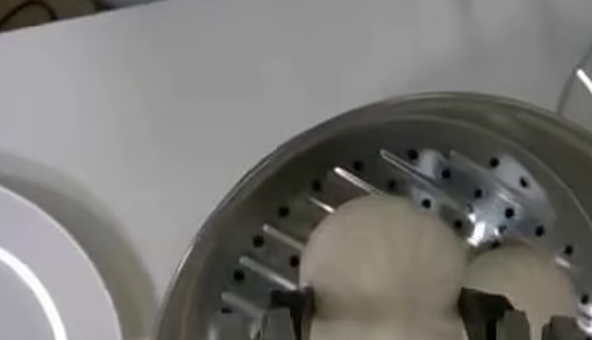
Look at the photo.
point-to-point distance the spot at (248, 65)–the spot at (525, 81) (metres):
0.257
far object the spot at (248, 65) vs the spot at (549, 241):
spot at (248, 65)
nearer to lens (the spot at (203, 162) / the spot at (429, 329)):
spot at (429, 329)
far object the spot at (525, 81) vs the spot at (541, 238):
spot at (525, 81)
range to the spot at (140, 210) (metres):
0.461
